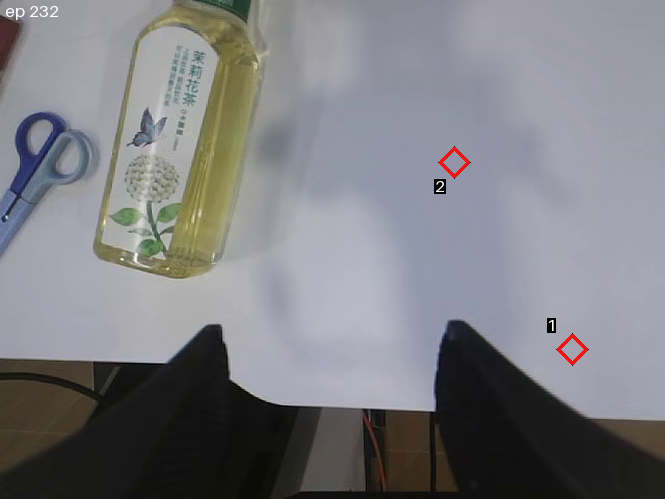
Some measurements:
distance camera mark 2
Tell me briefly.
Roughly 31 cm from the viewpoint.
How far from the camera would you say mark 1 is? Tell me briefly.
Estimated at 31 cm.
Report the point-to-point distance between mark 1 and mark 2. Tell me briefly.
Close to 13 cm.
